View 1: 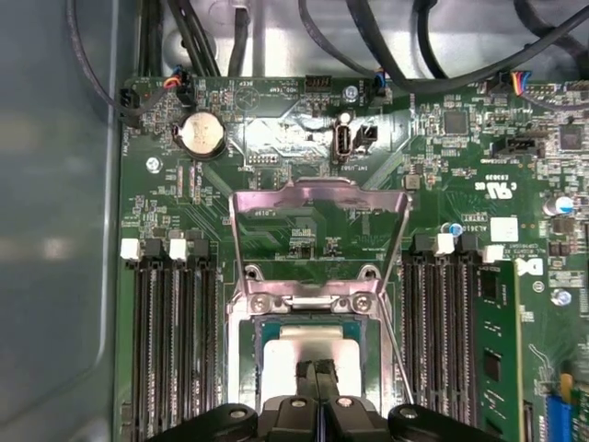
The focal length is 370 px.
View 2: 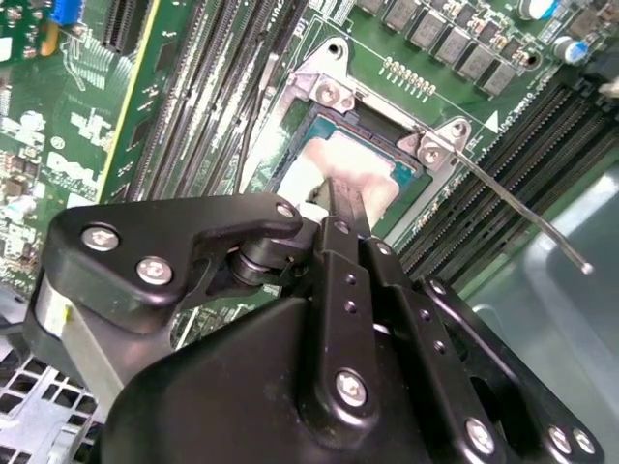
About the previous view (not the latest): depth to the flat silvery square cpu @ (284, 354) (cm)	16.3
